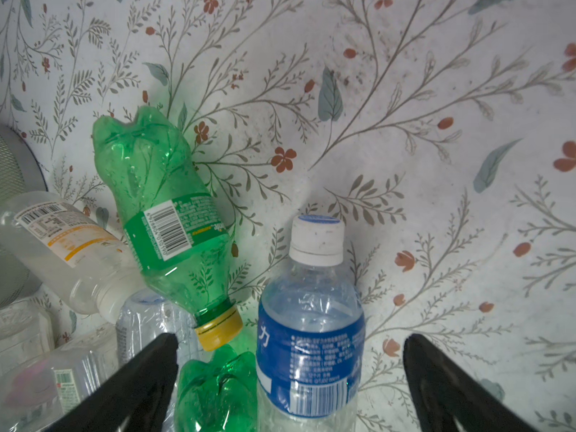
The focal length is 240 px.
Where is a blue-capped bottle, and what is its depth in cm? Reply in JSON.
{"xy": [310, 330], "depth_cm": 12.2}
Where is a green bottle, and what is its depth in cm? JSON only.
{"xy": [176, 231], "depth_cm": 14.9}
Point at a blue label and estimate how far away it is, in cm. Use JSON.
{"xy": [307, 365], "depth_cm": 12.0}
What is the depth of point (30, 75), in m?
0.27
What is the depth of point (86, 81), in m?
0.24
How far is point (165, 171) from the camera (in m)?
0.16
